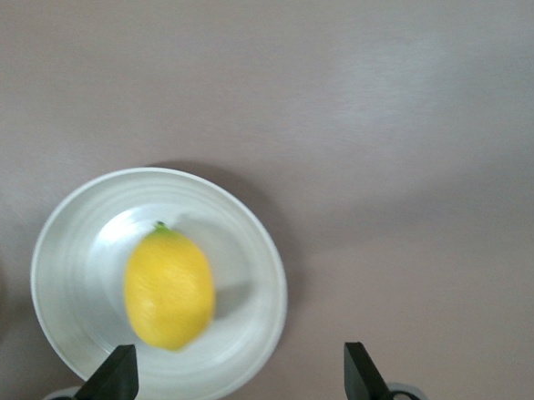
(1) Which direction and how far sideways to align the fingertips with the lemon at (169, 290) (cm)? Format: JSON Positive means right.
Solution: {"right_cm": -5.1}
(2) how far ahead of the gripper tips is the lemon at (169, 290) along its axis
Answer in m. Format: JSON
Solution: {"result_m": 0.071}
